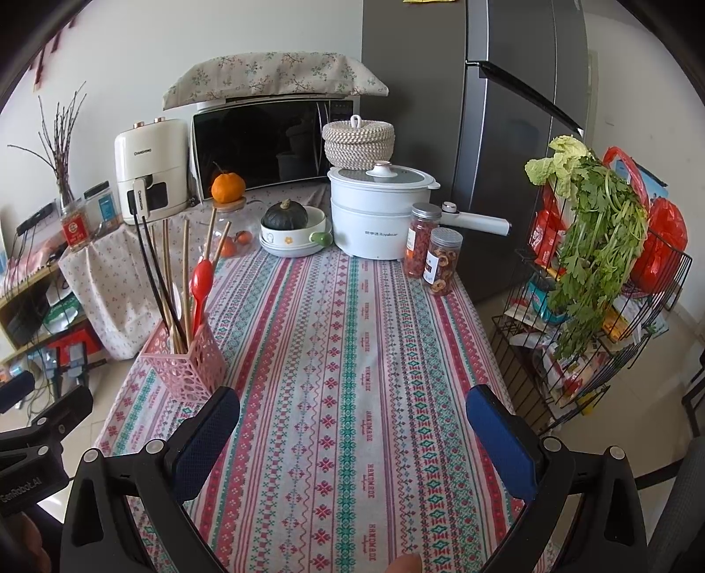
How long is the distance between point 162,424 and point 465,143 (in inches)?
32.58

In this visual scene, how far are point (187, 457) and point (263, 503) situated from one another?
221 millimetres

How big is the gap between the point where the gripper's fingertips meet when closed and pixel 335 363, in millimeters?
248

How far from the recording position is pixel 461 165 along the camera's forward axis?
58.8cm

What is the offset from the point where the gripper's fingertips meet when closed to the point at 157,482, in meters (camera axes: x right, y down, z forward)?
(-0.054, 0.010, -0.082)

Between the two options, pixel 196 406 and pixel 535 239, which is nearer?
pixel 196 406

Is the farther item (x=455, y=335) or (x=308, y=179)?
(x=308, y=179)

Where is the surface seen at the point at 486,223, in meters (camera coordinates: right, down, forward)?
(0.305, -0.200, 0.550)

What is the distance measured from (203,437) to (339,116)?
79.0 cm

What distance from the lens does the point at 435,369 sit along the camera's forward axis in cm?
36.5

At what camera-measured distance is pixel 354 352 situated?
388mm

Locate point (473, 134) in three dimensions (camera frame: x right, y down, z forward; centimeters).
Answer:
(28.9, -42.8, 51.5)

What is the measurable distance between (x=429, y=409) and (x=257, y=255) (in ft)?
1.615

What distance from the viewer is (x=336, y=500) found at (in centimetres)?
22.5

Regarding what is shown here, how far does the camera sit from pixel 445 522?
199 millimetres

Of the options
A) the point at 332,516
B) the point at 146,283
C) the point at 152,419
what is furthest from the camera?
the point at 146,283

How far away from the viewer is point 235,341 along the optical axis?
0.396 meters

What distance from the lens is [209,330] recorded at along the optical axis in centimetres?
30.5

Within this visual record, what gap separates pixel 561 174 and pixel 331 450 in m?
0.490

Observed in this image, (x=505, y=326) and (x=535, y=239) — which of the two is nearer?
(x=535, y=239)

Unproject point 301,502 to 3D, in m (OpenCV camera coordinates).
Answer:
(-0.053, 0.195, 0.222)

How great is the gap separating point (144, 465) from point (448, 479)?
28.3cm

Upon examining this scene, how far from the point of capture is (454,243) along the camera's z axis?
426 mm

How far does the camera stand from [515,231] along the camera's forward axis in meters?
0.798

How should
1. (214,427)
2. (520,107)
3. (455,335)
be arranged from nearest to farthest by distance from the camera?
(214,427)
(455,335)
(520,107)

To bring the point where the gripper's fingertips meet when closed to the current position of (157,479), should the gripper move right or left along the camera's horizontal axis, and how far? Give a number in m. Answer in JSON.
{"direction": "left", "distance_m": 0.054}

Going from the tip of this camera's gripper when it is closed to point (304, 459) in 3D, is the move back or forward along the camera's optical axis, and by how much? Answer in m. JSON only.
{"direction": "forward", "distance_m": 0.134}
